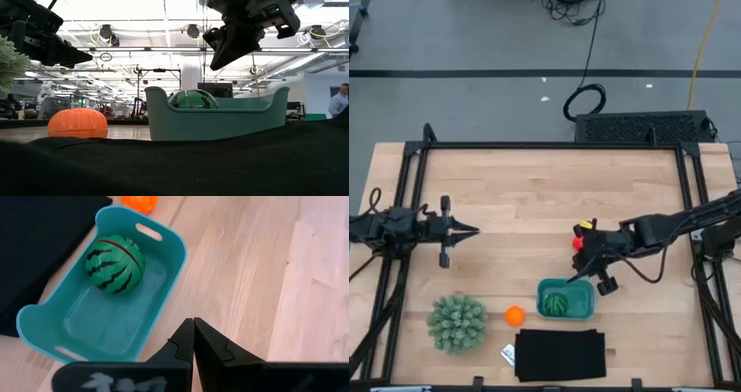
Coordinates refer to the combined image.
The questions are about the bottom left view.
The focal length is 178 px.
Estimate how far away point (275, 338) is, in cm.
23.5
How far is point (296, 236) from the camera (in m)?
0.286
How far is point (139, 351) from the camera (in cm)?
15.8
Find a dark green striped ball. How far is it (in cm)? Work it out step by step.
Location: (115, 262)
Edge pixels: (85, 264), (145, 264)
Size in pixels = 145 - 85 = 60 px
Real size ≈ 5.7 cm
Depth = focal length * real size / size in pixels = 178 * 5.7 / 60 = 16.9 cm
